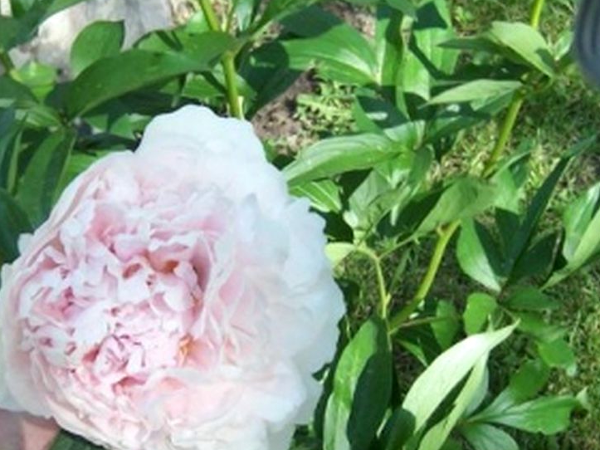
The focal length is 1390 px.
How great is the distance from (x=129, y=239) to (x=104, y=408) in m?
0.10

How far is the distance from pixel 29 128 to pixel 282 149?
89 cm

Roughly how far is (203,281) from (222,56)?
0.50 meters

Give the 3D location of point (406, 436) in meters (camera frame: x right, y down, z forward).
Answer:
(0.09, 0.18, 1.21)

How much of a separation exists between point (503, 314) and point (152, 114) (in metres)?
0.47

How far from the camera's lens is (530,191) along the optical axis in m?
2.03

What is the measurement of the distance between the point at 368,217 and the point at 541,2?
0.92ft

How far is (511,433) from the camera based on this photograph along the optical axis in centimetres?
189

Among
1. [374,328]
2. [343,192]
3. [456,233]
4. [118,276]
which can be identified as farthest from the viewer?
[456,233]

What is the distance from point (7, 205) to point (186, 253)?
0.87 ft

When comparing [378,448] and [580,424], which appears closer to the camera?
[378,448]

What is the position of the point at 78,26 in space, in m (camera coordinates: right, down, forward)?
(-0.35, -0.31, 2.19)

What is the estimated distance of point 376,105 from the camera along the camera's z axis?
1.47m

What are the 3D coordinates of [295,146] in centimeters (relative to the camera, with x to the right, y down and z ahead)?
(-1, -12, 217)

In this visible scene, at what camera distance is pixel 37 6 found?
123cm

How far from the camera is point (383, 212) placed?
138cm

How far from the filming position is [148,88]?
4.33 ft

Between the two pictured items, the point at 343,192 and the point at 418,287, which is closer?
the point at 343,192

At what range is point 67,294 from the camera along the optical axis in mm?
823

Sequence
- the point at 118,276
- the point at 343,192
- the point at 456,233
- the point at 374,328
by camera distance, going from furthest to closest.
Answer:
the point at 456,233
the point at 343,192
the point at 374,328
the point at 118,276

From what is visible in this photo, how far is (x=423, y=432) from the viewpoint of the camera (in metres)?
1.28

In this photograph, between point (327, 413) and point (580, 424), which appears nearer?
point (327, 413)

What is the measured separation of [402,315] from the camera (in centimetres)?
155
